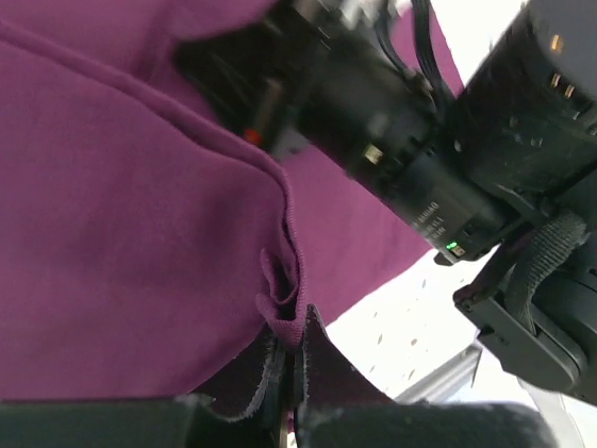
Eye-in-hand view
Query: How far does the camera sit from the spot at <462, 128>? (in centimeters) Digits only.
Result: 16.2
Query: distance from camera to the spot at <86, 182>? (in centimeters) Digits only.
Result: 21.1
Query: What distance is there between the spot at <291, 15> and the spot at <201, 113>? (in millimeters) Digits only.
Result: 98
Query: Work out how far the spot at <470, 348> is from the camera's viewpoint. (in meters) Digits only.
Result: 0.791
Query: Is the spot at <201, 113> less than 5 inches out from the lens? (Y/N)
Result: N
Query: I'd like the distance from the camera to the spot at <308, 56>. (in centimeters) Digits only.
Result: 18.5
